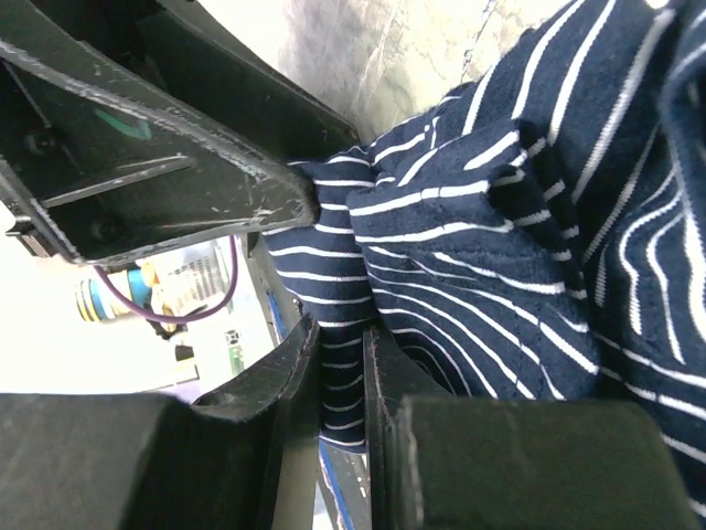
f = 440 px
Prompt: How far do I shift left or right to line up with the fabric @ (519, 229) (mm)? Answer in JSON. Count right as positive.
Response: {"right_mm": 27}

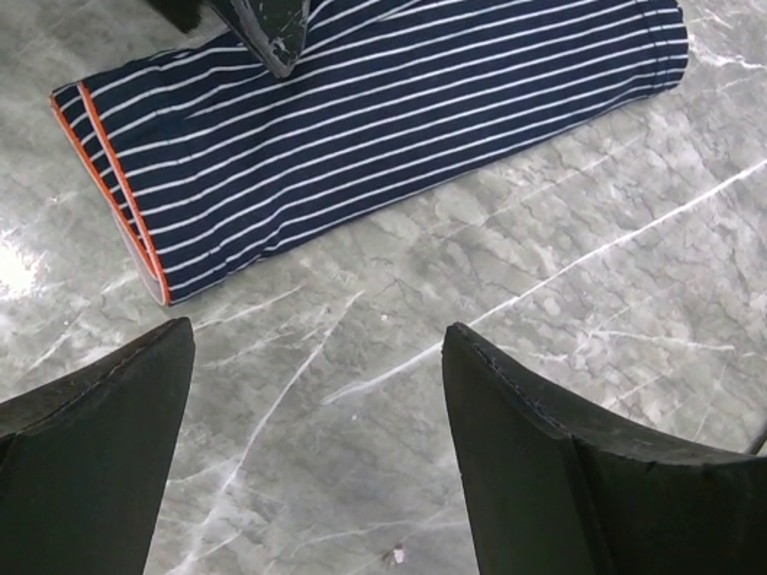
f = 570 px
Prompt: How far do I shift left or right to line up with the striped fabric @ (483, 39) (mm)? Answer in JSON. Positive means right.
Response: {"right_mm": 64}

